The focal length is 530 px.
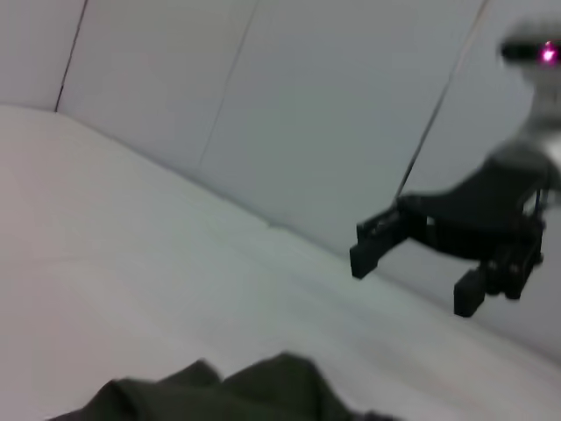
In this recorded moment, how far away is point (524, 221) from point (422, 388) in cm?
25.4

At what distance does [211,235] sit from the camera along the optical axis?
0.777 m

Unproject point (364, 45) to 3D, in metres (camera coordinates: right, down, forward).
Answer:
(0.145, -0.274, 0.870)

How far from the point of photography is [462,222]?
378mm

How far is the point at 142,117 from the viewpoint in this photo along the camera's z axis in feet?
3.512

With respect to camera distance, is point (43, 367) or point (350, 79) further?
point (350, 79)

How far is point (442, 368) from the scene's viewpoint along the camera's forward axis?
0.618 metres

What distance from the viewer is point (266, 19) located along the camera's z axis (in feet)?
3.083

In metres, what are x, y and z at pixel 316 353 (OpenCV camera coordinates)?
(0.042, 0.141, 0.543)

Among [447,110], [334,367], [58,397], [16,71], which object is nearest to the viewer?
[58,397]

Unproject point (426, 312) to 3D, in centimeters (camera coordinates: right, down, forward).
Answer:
(22.6, 14.7, 79.6)

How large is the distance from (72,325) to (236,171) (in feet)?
1.931

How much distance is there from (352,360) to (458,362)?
0.173 m

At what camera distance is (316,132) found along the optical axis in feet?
3.004

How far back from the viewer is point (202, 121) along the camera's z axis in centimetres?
101.3

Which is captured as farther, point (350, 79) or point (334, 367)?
point (350, 79)

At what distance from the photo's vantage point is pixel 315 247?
2.997 feet

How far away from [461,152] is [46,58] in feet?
2.665

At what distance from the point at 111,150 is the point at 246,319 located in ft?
1.938

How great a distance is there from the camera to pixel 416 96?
840 millimetres

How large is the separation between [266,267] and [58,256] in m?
0.286

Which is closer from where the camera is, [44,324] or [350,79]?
[44,324]

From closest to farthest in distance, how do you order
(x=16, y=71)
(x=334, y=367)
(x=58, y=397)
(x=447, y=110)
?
(x=58, y=397) < (x=334, y=367) < (x=447, y=110) < (x=16, y=71)
